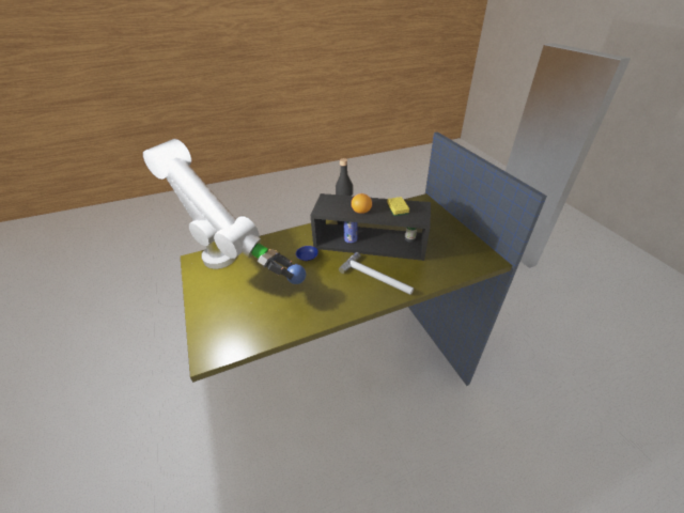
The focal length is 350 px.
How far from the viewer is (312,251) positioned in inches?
55.71

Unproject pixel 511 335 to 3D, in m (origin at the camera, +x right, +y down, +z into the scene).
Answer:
(1.051, 0.487, 2.146)

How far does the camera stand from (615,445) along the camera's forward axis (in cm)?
165.2

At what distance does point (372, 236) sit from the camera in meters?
1.469

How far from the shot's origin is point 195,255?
1.427m

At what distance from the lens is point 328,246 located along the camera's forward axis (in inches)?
56.19

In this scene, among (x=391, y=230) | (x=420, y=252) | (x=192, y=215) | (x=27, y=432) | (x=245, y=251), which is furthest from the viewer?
(x=27, y=432)

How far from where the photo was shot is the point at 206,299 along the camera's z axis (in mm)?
1238

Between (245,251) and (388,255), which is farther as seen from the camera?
(388,255)

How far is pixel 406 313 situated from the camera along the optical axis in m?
2.297

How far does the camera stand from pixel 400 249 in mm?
1399

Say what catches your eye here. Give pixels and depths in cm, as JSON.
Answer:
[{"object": "hammer", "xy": [373, 274], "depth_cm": 128.5}, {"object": "sponge", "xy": [398, 206], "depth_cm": 131.3}]

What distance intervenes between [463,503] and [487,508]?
0.101m

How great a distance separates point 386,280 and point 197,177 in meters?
0.746

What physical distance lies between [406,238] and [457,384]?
0.984 metres

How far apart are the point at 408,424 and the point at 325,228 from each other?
42.64 inches

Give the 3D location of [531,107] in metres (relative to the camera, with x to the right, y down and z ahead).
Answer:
(1.214, -0.954, 2.215)

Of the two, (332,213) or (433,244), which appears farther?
(433,244)
